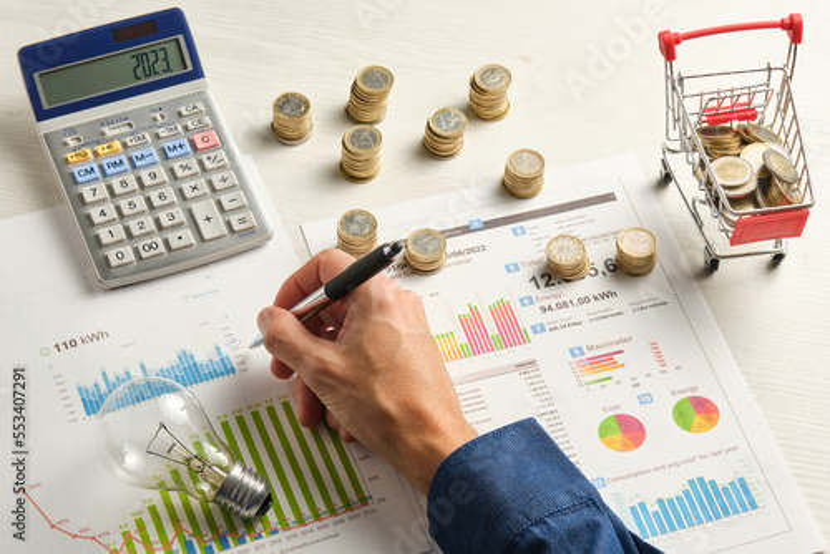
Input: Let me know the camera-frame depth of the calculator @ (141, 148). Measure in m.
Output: ~0.821m
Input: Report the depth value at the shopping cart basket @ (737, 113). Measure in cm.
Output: ~84.7cm
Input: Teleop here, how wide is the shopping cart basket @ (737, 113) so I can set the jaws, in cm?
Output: ~8.0cm
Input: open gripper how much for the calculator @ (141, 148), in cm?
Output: ~9.8cm
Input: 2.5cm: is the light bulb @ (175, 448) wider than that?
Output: Yes
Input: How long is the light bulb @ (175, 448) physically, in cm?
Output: ~9.7cm
